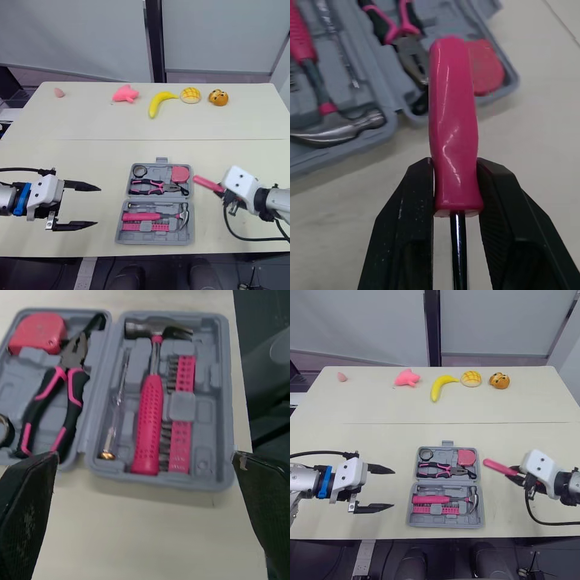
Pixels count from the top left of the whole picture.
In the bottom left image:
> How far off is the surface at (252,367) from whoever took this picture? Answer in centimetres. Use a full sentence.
Looking through the camera, the surface at (252,367) is about 40.9 centimeters away.
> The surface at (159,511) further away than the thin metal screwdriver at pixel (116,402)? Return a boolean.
false
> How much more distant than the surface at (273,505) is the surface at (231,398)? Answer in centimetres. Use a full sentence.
Seen from the camera, the surface at (231,398) lies further off than the surface at (273,505) by about 15.4 centimeters.
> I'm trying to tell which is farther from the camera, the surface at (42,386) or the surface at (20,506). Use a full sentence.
Looking at the surface at (42,386) and the surface at (20,506), the one further back is the surface at (42,386).
